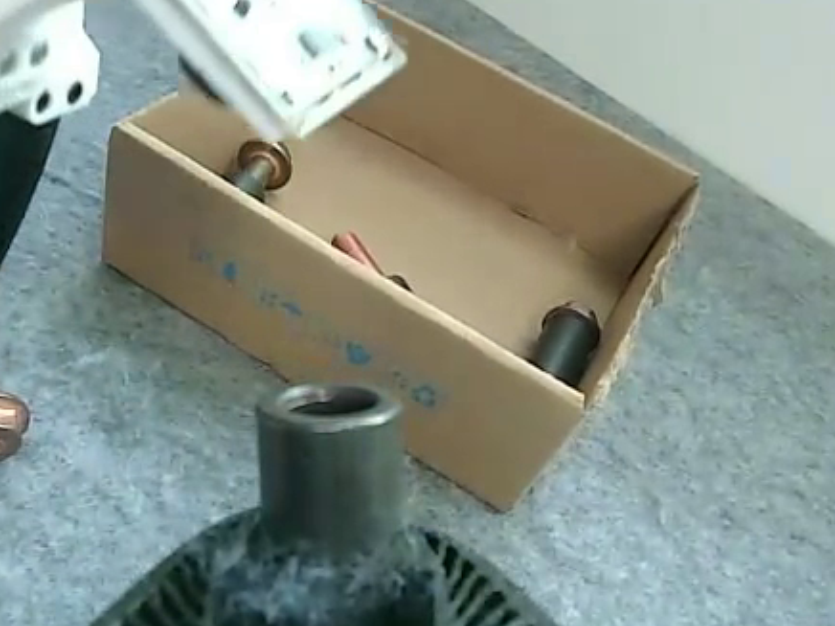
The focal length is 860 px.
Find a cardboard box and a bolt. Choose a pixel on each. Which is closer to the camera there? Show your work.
Cardboard box: pixel (483, 188), depth ≈ 35.5 cm
Bolt: pixel (261, 171), depth ≈ 31.1 cm
Depths: 31.1 < 35.5
Answer: bolt
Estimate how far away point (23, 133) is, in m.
0.20
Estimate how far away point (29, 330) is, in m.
0.25
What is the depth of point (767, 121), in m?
0.43
